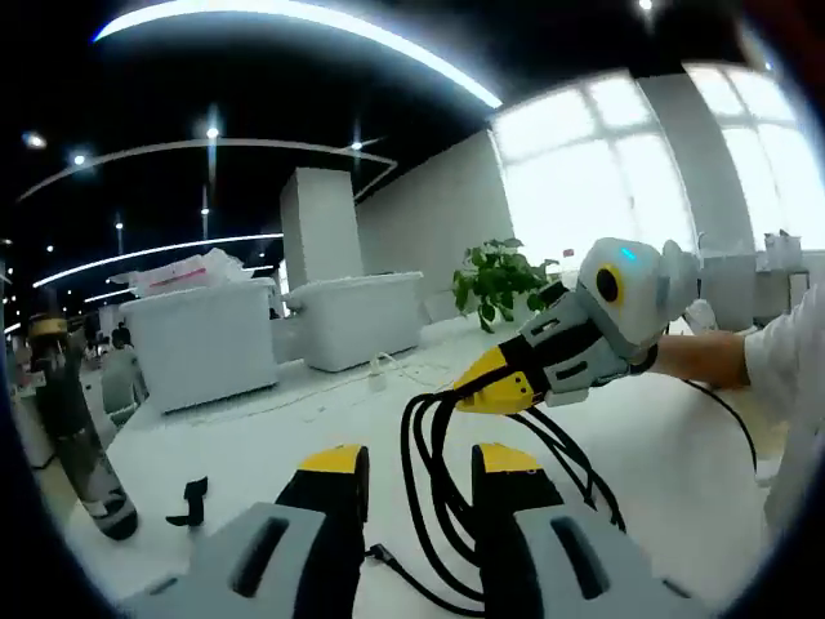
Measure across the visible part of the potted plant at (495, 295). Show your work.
Actual size ≈ 31.0 cm
Edges: (481, 322), (519, 253)
Size in the image = √((519 - 481)² + (322 - 253)²) = 79 px
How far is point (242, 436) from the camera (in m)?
0.338
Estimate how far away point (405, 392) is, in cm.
49.2
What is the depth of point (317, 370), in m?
0.758
